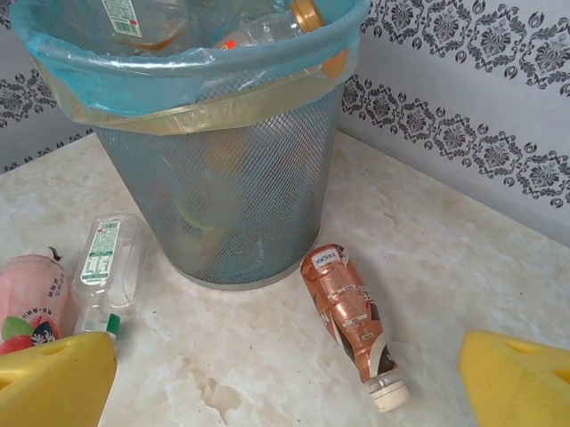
Using clock directions with 12 straight ahead, is the pink bottle at column 34, row 286 nearer 3 o'clock or 9 o'clock for someone in front of the camera facing it? 3 o'clock
To tow the pink bottle at column 34, row 286 toward the nearer side edge of the picture, do you pull it right? no
